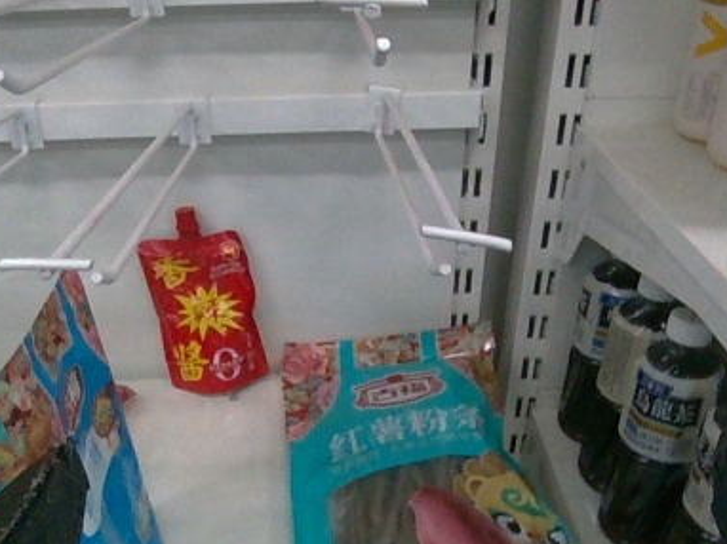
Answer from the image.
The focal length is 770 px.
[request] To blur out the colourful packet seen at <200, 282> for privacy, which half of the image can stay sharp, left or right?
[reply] right
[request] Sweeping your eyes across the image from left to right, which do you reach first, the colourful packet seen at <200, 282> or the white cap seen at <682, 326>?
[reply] the colourful packet
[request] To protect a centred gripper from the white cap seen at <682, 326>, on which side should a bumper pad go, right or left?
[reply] right
